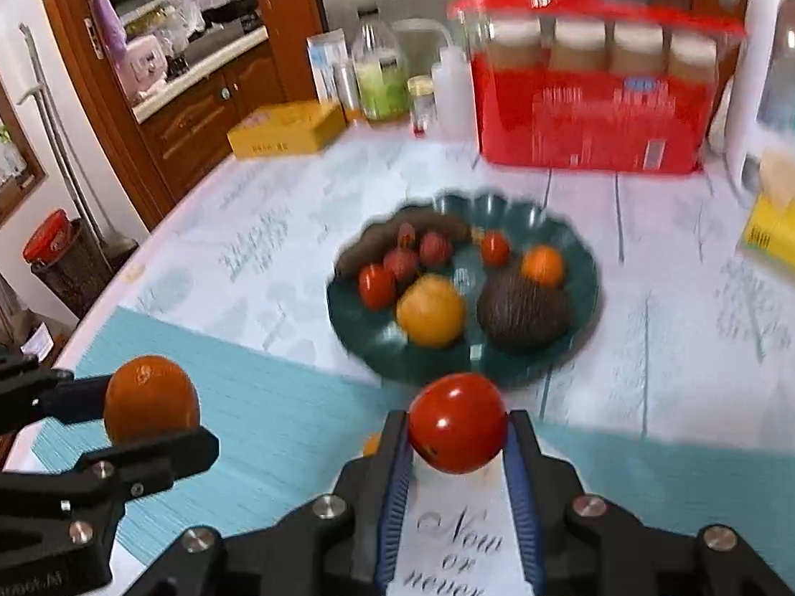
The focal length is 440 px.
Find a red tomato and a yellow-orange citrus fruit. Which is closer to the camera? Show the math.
Red tomato: at (457, 424), depth ≈ 10.5 cm
Yellow-orange citrus fruit: at (430, 309), depth ≈ 33.0 cm
Depths: 10.5 < 33.0
Closer: red tomato
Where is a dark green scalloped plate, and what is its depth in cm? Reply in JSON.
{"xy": [570, 346], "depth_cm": 35.6}
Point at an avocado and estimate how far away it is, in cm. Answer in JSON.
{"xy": [524, 309], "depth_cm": 31.9}
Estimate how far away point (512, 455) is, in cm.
10.6
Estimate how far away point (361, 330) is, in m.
0.373
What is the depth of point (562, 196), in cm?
49.0
